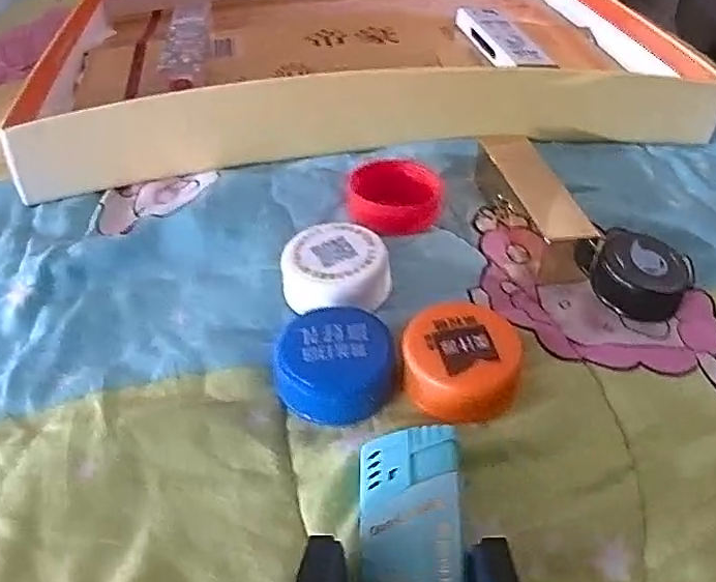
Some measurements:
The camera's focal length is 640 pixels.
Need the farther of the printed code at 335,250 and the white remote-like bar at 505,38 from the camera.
the white remote-like bar

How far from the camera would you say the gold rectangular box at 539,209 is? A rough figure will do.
0.19 metres

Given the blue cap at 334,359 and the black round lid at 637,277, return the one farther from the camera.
the black round lid

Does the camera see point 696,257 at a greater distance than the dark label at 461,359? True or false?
true

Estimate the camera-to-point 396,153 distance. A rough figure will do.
0.23 metres

